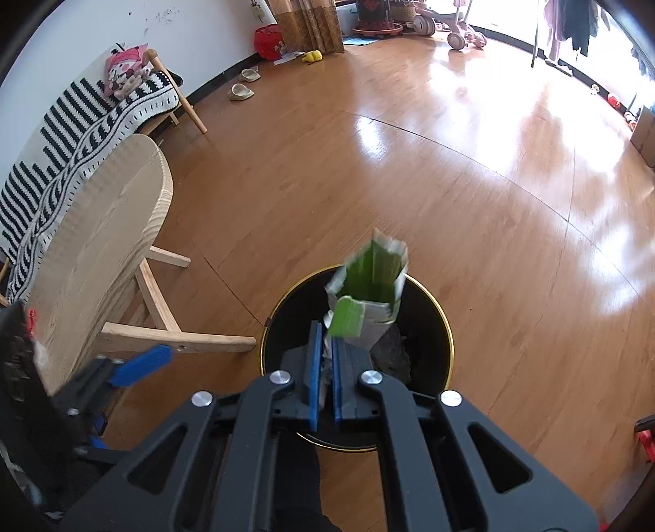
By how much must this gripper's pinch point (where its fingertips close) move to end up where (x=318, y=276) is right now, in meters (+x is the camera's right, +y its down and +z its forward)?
(-0.016, -0.025, 0.221)

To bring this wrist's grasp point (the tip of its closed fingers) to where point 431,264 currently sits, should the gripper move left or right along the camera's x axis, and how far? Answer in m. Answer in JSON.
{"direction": "right", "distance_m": 0.253}

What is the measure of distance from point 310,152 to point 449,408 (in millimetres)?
925

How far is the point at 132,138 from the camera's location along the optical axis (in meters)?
0.368

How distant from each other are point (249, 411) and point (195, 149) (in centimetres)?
143.9

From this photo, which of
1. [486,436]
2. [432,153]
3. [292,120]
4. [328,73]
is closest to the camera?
[486,436]

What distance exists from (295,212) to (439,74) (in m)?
1.195

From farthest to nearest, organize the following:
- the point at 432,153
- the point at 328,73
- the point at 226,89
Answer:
the point at 226,89
the point at 328,73
the point at 432,153

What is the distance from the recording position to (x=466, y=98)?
85.6 centimetres

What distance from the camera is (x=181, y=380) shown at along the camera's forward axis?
600 millimetres

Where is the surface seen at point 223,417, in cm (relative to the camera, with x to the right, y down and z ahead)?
(-3.4, 4.9, 6.7)

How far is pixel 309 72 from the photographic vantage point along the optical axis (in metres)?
1.238

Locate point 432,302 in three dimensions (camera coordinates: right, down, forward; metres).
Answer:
(0.130, 0.042, 0.294)

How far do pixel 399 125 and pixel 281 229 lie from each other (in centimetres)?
60.9

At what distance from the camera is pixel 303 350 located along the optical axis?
0.343ft

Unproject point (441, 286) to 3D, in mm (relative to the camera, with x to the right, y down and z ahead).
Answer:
(271, 43, 562)

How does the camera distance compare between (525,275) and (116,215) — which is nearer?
(116,215)

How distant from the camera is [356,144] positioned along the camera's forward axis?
0.821 metres

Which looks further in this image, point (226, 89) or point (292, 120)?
point (226, 89)

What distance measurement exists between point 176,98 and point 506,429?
175.8 centimetres

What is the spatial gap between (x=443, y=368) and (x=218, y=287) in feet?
2.059

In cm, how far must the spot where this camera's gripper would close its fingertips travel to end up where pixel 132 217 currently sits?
25.5

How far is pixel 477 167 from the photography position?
2.238ft

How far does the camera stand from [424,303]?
0.318 m

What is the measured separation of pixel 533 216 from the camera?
0.571 m

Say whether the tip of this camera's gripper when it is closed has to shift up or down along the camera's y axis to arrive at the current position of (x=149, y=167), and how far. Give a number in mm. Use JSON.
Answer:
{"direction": "up", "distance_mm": 173}

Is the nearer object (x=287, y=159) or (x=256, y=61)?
(x=287, y=159)
